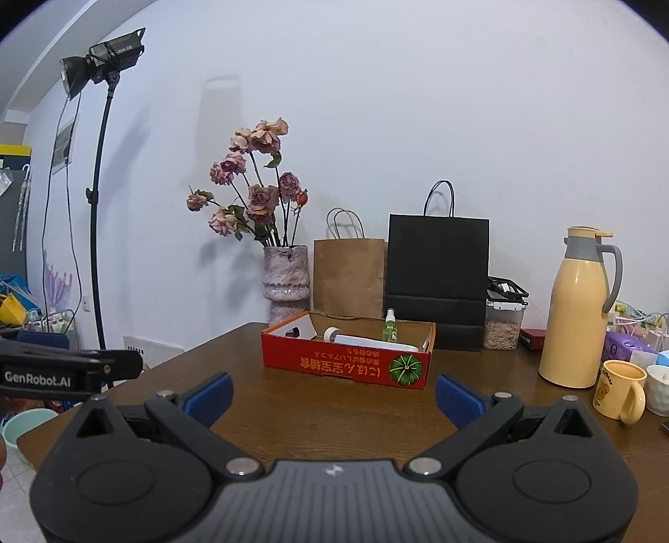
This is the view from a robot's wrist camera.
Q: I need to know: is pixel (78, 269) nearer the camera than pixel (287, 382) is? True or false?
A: false
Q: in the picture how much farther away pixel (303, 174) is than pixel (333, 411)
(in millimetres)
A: 435 mm
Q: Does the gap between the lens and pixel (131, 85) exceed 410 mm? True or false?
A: true
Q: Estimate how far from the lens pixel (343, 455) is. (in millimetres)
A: 346 mm
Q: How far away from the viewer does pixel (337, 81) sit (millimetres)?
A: 802 mm
